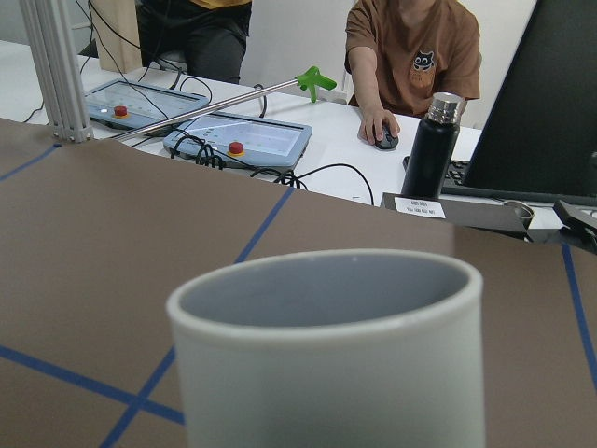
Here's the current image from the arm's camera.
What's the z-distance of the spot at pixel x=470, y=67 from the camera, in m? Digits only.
1.383

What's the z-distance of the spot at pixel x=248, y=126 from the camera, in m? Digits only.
1.042

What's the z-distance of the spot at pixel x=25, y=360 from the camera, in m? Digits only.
0.393

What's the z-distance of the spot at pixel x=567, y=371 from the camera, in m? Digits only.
0.433

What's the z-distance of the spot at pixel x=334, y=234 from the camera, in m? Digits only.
0.590

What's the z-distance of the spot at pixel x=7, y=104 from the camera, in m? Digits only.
1.114

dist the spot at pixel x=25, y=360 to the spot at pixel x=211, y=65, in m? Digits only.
1.319

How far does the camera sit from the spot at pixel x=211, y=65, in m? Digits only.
1.522

